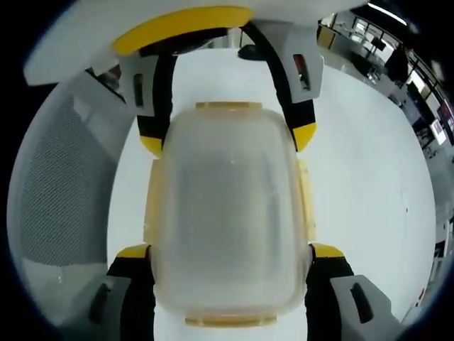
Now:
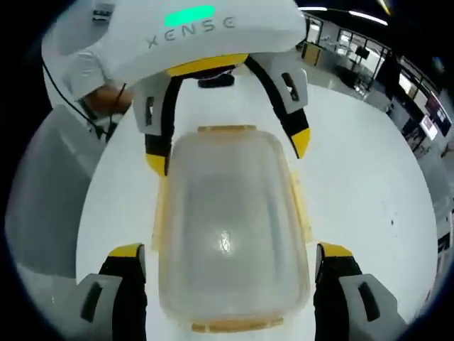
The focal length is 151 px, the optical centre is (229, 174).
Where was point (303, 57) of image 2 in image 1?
[318, 39]
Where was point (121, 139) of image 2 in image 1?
hidden
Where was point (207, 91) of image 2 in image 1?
[250, 62]
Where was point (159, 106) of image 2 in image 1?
moved
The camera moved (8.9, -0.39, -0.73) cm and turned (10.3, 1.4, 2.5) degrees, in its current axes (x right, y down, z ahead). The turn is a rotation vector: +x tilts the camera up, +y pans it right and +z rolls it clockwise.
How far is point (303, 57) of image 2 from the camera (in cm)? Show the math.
Same point in image 1: (318, 39)
Lens distortion: too large to triangulate
Estimated depth ≈ 271.4 cm
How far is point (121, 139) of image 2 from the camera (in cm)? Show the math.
Same point in image 1: hidden, so can't triangulate
Estimated depth ≈ 25.4 cm
